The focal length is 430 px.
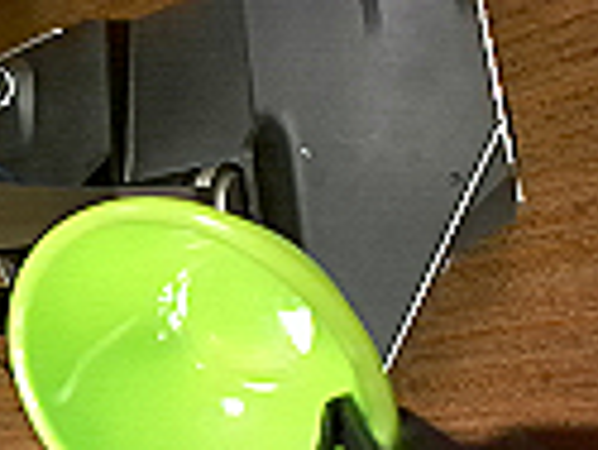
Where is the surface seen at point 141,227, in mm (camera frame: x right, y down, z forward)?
(-51, 1, 139)

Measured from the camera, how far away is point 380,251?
40.2 centimetres

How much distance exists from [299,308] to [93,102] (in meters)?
0.498

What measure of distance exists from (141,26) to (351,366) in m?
0.590

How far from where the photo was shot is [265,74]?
1.463 ft

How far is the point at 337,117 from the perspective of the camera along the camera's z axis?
42.4cm

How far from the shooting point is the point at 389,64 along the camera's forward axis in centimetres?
41.3

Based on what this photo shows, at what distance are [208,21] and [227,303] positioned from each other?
46.8 centimetres

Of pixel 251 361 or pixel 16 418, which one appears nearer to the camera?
pixel 251 361

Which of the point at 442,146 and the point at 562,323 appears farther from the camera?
the point at 562,323

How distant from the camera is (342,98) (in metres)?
0.424

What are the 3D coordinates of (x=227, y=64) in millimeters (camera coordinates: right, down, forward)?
(-84, -188, 504)

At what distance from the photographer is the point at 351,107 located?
1.380 feet

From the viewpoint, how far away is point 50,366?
142mm

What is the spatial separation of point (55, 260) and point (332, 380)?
99 mm

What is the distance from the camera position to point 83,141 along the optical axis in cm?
53.3

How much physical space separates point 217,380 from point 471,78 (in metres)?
0.350

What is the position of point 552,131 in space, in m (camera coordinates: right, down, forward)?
(0.297, -0.110, 0.509)

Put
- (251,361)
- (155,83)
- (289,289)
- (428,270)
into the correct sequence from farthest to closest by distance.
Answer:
(155,83), (428,270), (251,361), (289,289)

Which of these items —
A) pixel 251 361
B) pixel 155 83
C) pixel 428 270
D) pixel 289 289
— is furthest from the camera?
pixel 155 83

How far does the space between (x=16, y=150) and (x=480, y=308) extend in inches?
26.85

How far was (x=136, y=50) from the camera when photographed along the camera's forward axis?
22.45 inches
